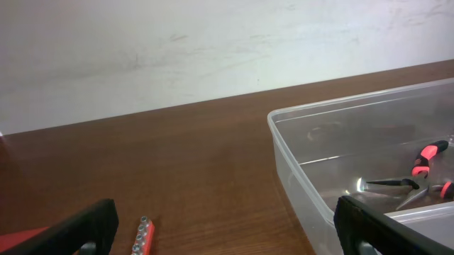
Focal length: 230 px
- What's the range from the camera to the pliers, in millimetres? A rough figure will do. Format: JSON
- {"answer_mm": 285}
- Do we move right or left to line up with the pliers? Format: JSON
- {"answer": "right"}
